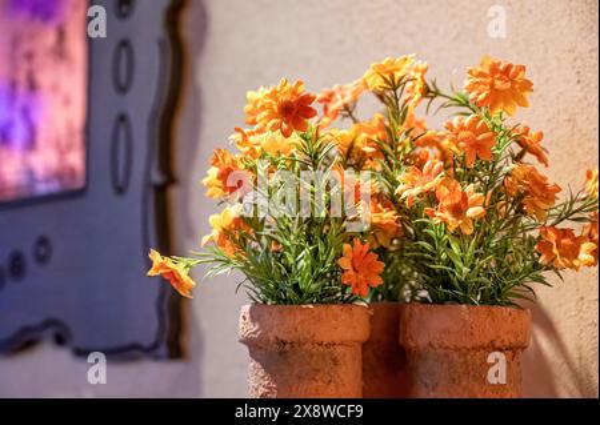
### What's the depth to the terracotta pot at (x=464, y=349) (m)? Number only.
0.867

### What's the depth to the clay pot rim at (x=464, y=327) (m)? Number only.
0.864

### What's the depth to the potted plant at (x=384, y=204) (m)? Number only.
0.912

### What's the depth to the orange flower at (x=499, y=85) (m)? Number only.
0.862

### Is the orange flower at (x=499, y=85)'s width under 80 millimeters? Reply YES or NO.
YES

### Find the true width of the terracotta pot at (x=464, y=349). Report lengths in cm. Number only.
7.8

